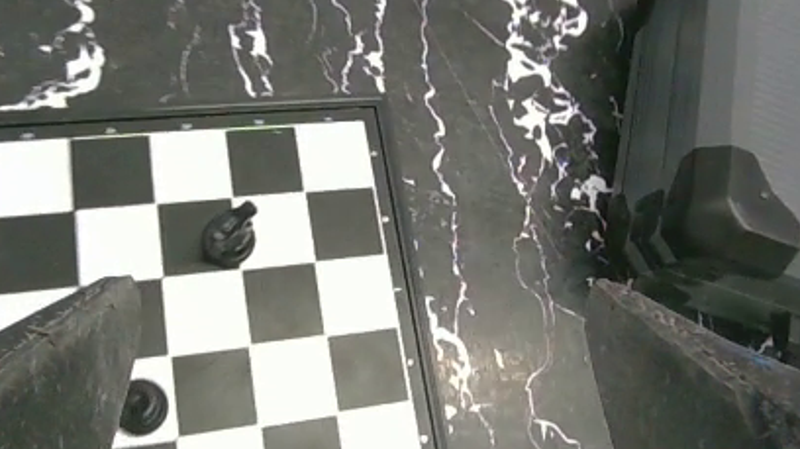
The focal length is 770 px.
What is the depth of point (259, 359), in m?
0.348
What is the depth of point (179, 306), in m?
0.347
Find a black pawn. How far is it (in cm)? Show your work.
Pixel: (226, 234)
Endpoints: (202, 235), (253, 235)
Apparent size = 253 − 202 = 51 px
Physical size ≈ 2.3 cm
Distance from the camera = focal length × physical size ÷ apparent size = 770 × 2.3 ÷ 51 = 34.7 cm
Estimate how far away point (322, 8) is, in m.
0.438
